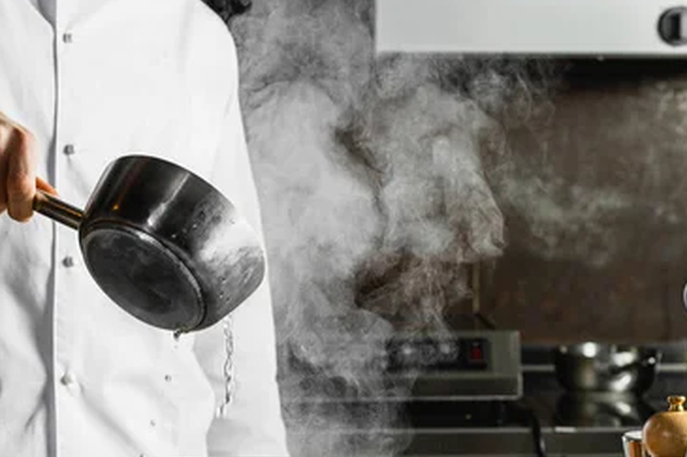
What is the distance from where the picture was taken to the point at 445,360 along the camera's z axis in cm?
297

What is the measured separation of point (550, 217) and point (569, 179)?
0.10 metres

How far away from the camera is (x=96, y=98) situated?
6.93ft

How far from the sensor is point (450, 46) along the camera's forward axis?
2.97 metres

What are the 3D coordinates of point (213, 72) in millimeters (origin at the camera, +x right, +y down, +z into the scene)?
(-201, -241, 2312)

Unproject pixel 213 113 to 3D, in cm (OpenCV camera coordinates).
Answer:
(-20, -18, 229)

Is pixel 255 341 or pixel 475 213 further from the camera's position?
pixel 475 213

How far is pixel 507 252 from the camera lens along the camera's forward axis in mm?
3496

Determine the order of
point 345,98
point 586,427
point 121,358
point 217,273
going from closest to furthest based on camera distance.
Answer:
point 217,273, point 121,358, point 586,427, point 345,98

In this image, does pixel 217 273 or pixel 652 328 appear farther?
pixel 652 328

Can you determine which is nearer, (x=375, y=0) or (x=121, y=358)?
(x=121, y=358)

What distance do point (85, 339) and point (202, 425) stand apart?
10.5 inches

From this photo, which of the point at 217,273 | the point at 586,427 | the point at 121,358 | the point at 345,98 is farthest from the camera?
the point at 345,98

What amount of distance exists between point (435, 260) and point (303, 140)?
0.44m

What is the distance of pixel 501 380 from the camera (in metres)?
2.94

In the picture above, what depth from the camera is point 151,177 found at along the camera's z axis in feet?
4.41

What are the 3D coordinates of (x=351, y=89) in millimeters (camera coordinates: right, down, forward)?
(17, -311, 3353)

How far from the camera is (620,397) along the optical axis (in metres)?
3.07

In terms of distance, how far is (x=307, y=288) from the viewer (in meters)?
3.15

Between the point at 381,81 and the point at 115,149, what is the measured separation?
52.4 inches

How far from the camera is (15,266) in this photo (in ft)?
6.63

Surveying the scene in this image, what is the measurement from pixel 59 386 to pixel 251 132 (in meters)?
1.13

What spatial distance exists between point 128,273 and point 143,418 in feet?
2.33
